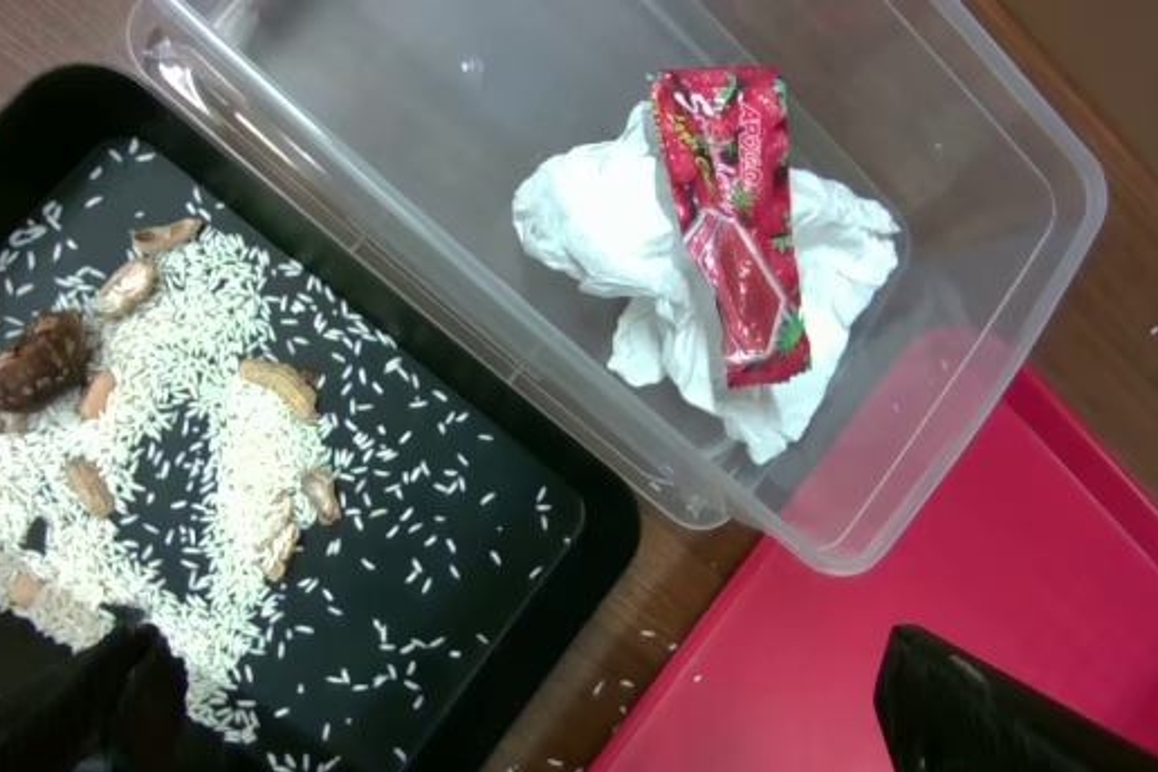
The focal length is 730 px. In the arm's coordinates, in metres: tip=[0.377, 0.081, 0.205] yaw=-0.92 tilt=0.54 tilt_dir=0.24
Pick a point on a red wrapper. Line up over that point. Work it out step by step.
Red wrapper: at (721, 113)
Going straight down, the gripper lands at: (406, 504)
Offset right in the image ≈ 0.121 m
Offset up in the image ≈ 0.161 m
Image right, in the arm's axes = (cos(yaw), sin(yaw)) = (cos(-0.92), sin(-0.92)) = (0.606, -0.796)
Image up, in the arm's axes = (-sin(yaw), cos(yaw)) = (0.796, 0.606)
Move = offset right × image right + offset up × image up = 0.121 × (0.606, -0.796) + 0.161 × (0.796, 0.606) = (0.201, 0.001) m
Target = tip + move = (0.377, 0.081) + (0.201, 0.001) = (0.578, 0.082) m
Distance to move = √(0.201² + 0.001²) = 0.201 m
Lined up before the move (within 0.02 m)? 0.201 ≥ 0.02, so no
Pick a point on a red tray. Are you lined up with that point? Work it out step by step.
Red tray: at (1040, 568)
Going straight down, the gripper lands at: (406, 504)
Offset right in the image ≈ 0.332 m
Offset up in the image ≈ -0.039 m
Image right, in the arm's axes = (cos(yaw), sin(yaw)) = (cos(-0.92), sin(-0.92)) = (0.606, -0.796)
Image up, in the arm's axes = (-sin(yaw), cos(yaw)) = (0.796, 0.606)
Move = offset right × image right + offset up × image up = 0.332 × (0.606, -0.796) + (-0.039) × (0.796, 0.606) = (0.170, -0.288) m
Target = tip + move = (0.377, 0.081) + (0.170, -0.288) = (0.547, -0.207) m
Distance to move = √(0.170² + (-0.288)²) = 0.334 m
Lined up (within 0.02 m)? 0.334 ≥ 0.02, so no
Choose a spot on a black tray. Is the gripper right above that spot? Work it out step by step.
Black tray: at (77, 115)
Going straight down, the gripper lands at: (406, 504)
Offset right in the image ≈ -0.122 m
Offset up in the image ≈ 0.144 m
Image right, in the arm's axes = (cos(yaw), sin(yaw)) = (cos(-0.92), sin(-0.92)) = (0.606, -0.796)
Image up, in the arm's axes = (-sin(yaw), cos(yaw)) = (0.796, 0.606)
Move = offset right × image right + offset up × image up = -0.122 × (0.606, -0.796) + 0.144 × (0.796, 0.606) = (0.041, 0.184) m
Target = tip + move = (0.377, 0.081) + (0.041, 0.184) = (0.418, 0.265) m
Distance to move = √(0.041² + 0.184²) = 0.189 m
Lined up (within 0.02 m)? 0.189 ≥ 0.02, so no
